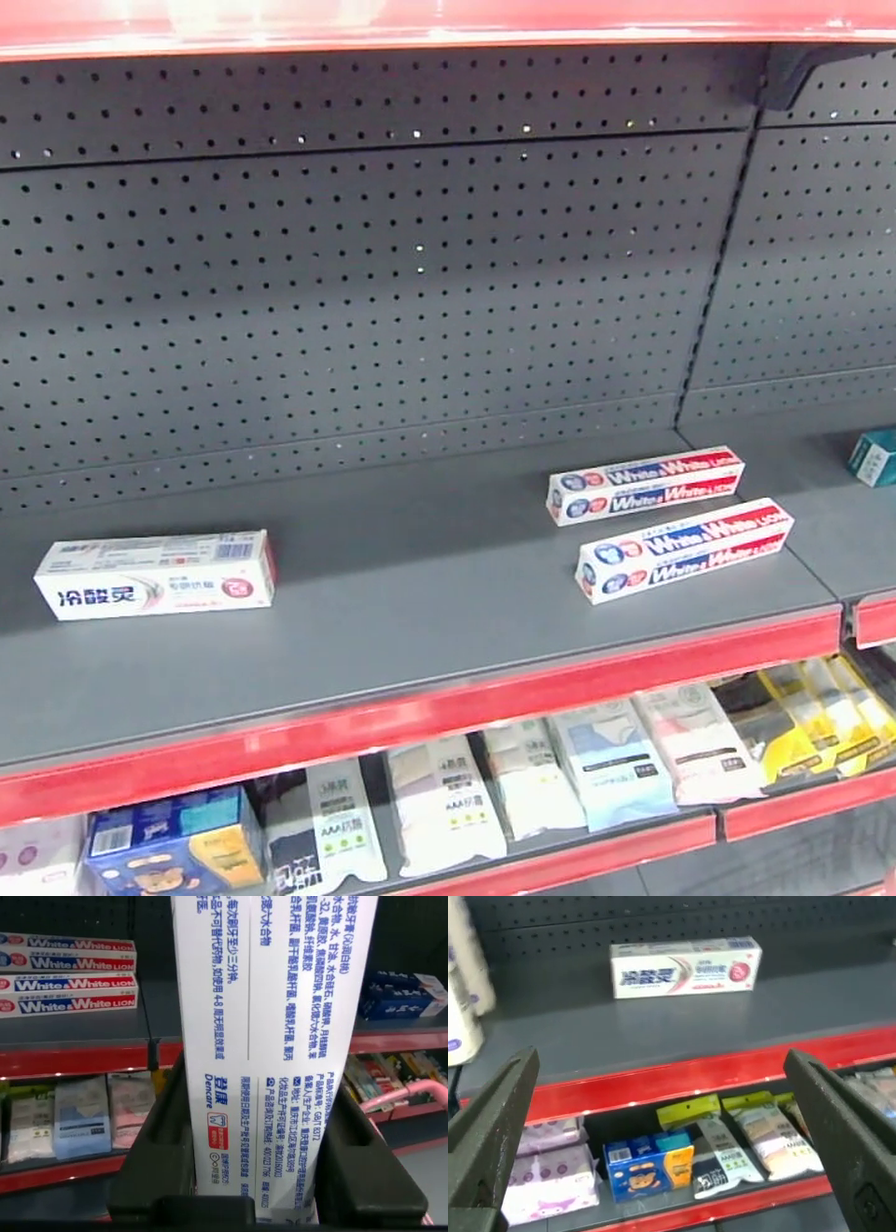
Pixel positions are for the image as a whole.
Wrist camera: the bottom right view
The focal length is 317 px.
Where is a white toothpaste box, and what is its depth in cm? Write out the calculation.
Location: (685, 967)
Opposite edges: (612, 972), (760, 963)
Apparent size = sqrt((760 - 612)^2 + (972 - 963)^2) = 148 px
Physical size: about 19.7 cm
Depth = focal length * physical size / apparent size = 317 * 19.7 / 148 = 42.2 cm
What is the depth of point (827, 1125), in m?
0.10
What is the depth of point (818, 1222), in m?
1.01
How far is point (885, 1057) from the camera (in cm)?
39.2
